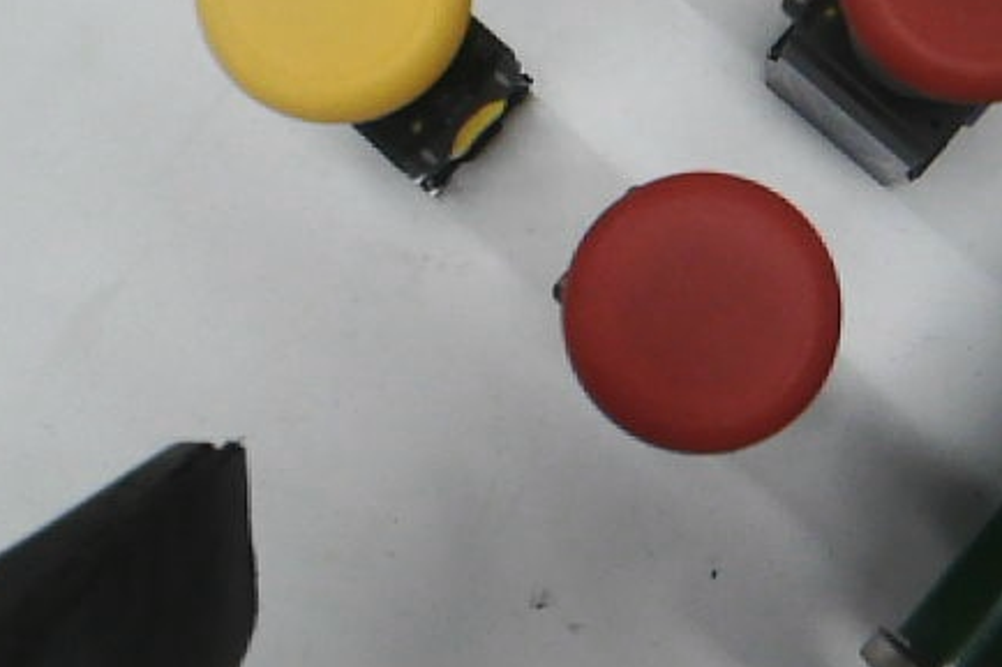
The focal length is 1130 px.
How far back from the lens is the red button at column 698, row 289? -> 154 millimeters.
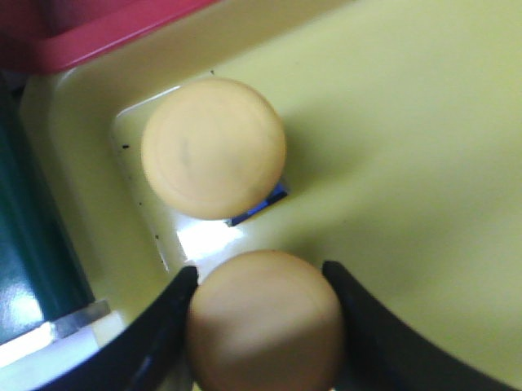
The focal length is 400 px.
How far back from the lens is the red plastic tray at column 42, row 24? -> 184 millimeters.
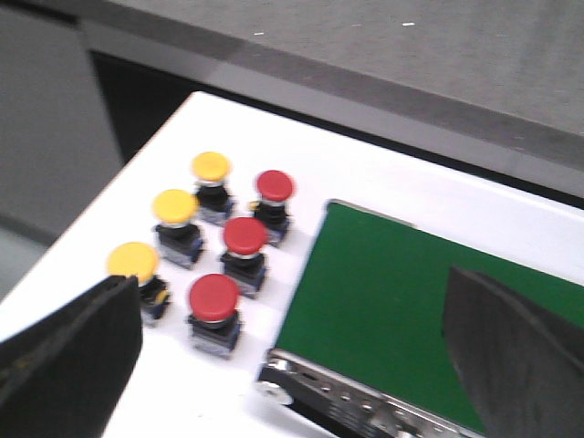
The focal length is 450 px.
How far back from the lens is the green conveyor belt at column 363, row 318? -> 337 millimeters.
